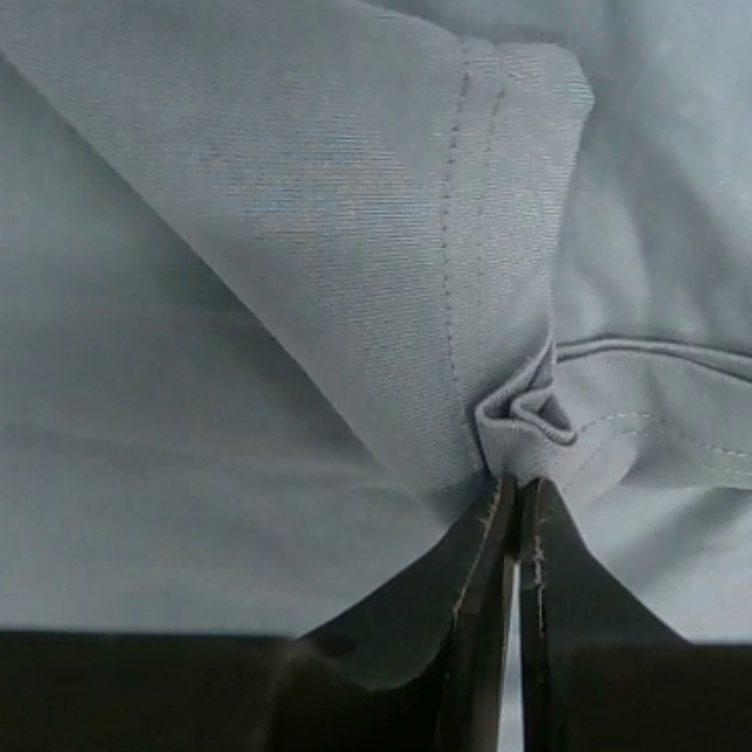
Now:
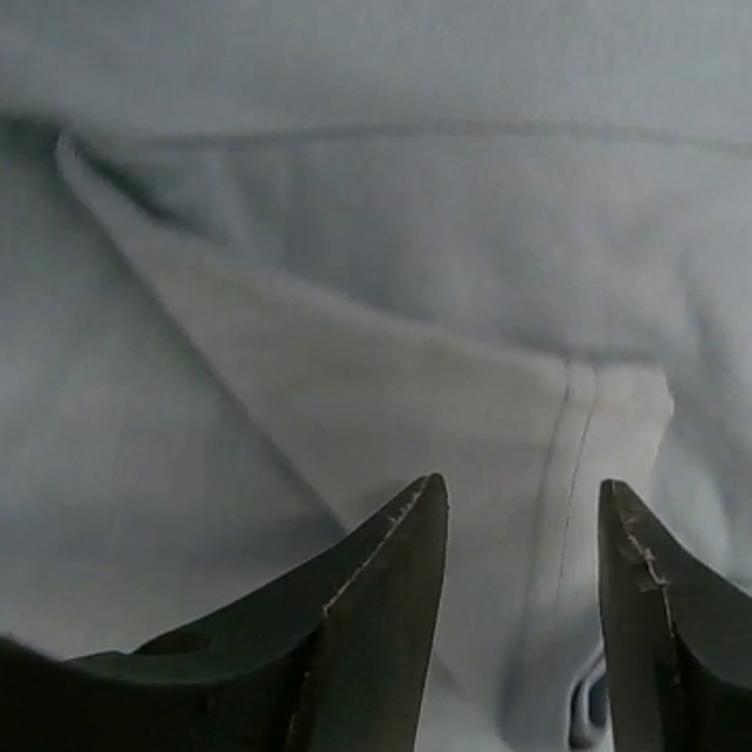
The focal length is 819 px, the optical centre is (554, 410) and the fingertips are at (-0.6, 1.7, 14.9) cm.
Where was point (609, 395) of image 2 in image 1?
[517, 81]
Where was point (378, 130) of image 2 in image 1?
out of view
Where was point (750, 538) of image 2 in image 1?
[672, 284]
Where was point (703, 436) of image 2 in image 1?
[615, 148]
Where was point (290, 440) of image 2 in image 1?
[100, 131]
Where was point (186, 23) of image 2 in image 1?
out of view
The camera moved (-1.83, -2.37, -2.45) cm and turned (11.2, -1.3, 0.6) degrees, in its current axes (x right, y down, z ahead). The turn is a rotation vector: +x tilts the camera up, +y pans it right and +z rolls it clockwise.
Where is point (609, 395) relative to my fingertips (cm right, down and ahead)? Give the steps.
In image 1: (517, 81)
Lens distortion: small
Without the rotation = (517, 81) rotated by (-11.2, 1.3, -0.6) degrees = (535, 256)
Shift in y = 256 - 395 = -139 px
Pixels from centre = 256 - 410 = -154 px
Depth = (focal length * move down - pixels from centre * move ahead) / shift = (819 * (-2.37) - (-154) * (-2.45)) / (-139) = (-1941.03 - 377.3) / (-139) = -2318.33 / (-139) = 16.7 cm
Right of the camera = (x - centre x) * depth / focal length = (609 - 554) * 16.7 / 819 = 1.1 cm
Down from the camera = (y - centre y) * depth / focal length = (395 - 410) * 16.7 / 819 = -0.3 cm
Offset = (right, down, depth) - fingertips = (1.1, -0.3, 16.7) - (-0.6, 1.7, 14.9) = (1.7, -2.0, 1.8) cm
If I closed now, would that point be between the fingertips? no
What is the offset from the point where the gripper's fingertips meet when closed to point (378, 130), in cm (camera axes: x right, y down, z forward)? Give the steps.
In image 1: out of view, so can't triangulate
Estimated depth ~ 15.0 cm
Right of the camera = (x - centre x) * depth / focal length = (378 - 554) * 15.0 / 819 = -3.2 cm
Down from the camera = (y - centre y) * depth / focal length = (130 - 410) * 15.0 / 819 = -5.1 cm
Offset = (right, down, depth) - fingertips = (-3.2, -5.1, 15.0) - (-0.6, 1.7, 14.9) = (-2.6, -6.8, 0.1) cm
If I closed now, would that point be between the fingertips? no
